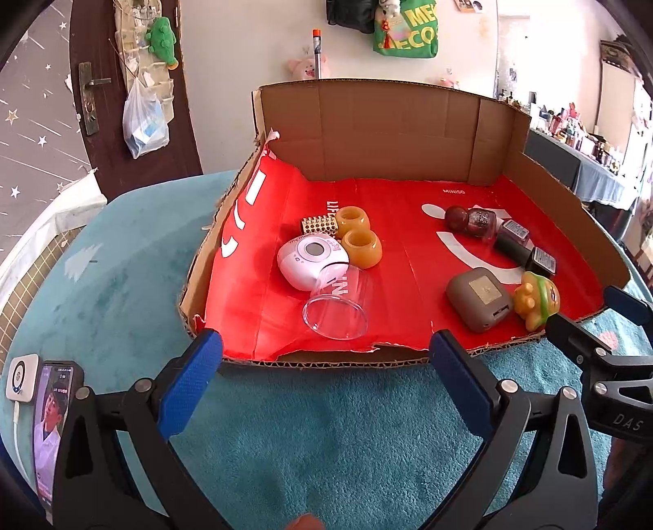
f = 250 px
How distant is the grey case at (480, 299) from the cardboard box at (392, 130)? Roughly is fine. Tell me briefly.
Answer: Approximately 9 inches.
distance camera the white round gadget at (311, 261)
Roughly is fine. Tell me briefly.
Answer: I'd say 7 inches.
Check: pixel (386, 389) nearer than 8 inches to camera?
Answer: yes
Where along the depth axis is the cardboard box at (392, 130), counting from the camera? Roughly is fine. Tell me briefly.
Answer: Roughly 11 inches from the viewpoint.
In this picture, how far from the camera is the grey case at (480, 299)? Roughly is fine. Tell me briefly.
Answer: That's 6 inches.
Is pixel (311, 195) located more distant from the camera compared to the dotted gold roll at (319, 222)?
Answer: yes
